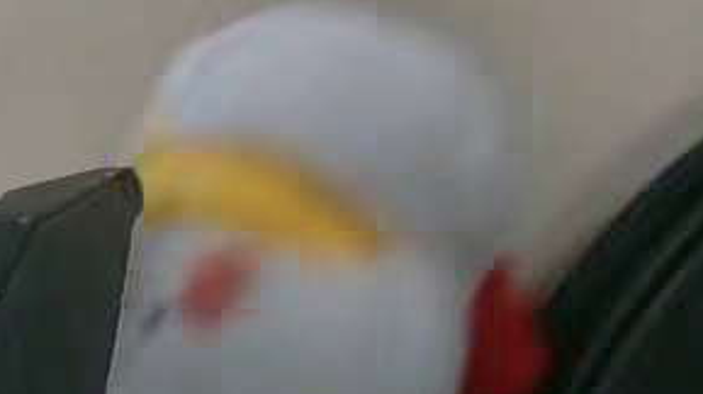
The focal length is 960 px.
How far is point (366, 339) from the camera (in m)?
0.10
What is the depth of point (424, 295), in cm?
10.2
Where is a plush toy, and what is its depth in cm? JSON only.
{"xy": [324, 314], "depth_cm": 9.7}
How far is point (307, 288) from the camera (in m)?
0.10
